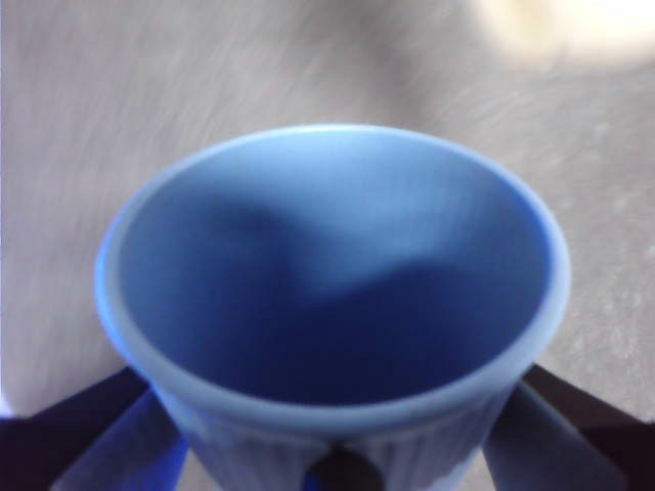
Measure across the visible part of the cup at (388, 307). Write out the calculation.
True span ≈ 6.6 cm
Edge pixels: (97, 307), (564, 307)
Span in pixels = 564 - 97 = 467 px
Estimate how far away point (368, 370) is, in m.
0.134
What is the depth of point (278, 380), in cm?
13.3
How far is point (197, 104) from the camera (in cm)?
18.7
